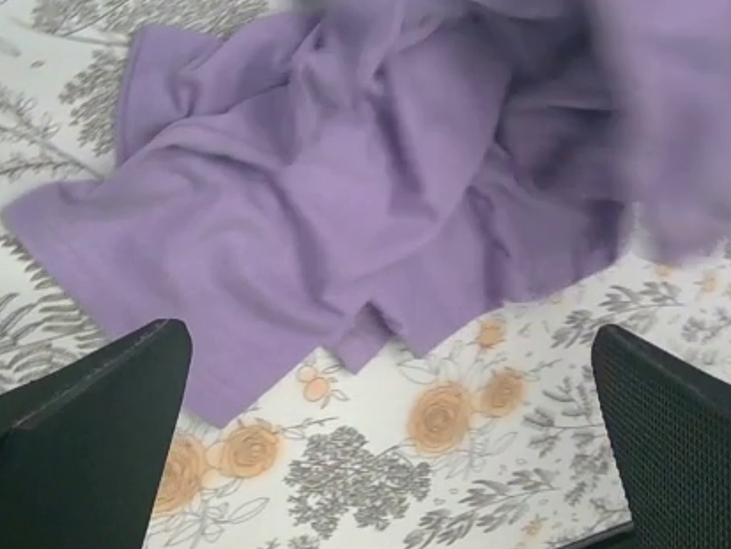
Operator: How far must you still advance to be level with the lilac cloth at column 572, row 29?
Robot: 18.8 centimeters
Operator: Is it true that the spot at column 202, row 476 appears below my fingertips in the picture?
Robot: Yes
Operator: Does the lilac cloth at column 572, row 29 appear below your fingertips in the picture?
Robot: No
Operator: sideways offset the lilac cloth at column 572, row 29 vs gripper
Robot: Right: 7.9 centimeters
